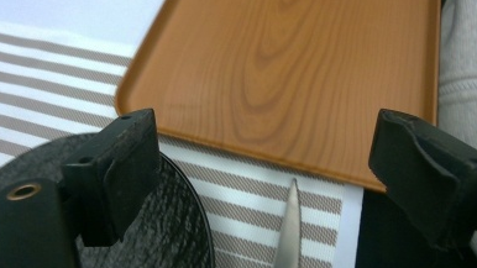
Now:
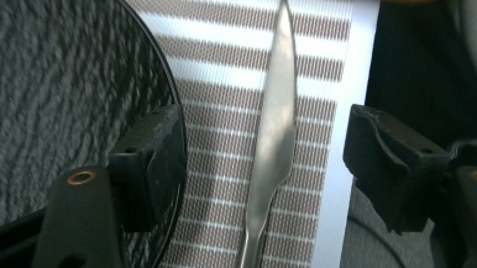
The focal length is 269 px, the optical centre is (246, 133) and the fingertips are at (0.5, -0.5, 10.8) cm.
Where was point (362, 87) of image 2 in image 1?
[352, 252]
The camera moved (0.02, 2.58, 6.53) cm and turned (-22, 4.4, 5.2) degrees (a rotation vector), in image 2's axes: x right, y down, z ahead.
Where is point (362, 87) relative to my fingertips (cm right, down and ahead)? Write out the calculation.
Same point in image 1: (352, 252)
Lens distortion: small
With the camera's turn undone = (352, 252) rotated by (22, -4.4, -5.2) degrees = (326, 132)
Parallax in y = 132 − 87 = 45 px
Pixels from centre = 132 − 133 = -1 px
Depth = (focal length × move down − pixels from centre × move ahead) / parallax = (269 × 2.58 − (-1) × 6.53) / 45 = (694.02 − (-6.53)) / 45 = 700.55 / 45 = 15.6 cm
Right of the camera = (x − centre x) × depth / focal length = (362 − 246) × 15.6 / 269 = 6.7 cm
Down from the camera = (y − centre y) × depth / focal length = (87 − 133) × 15.6 / 269 = -2.7 cm
Offset = (right, down, depth) − fingertips = (6.7, -2.7, 15.6) − (0.5, -0.5, 10.8) = (6.2, -2.2, 4.8) cm
Between the fingers? no
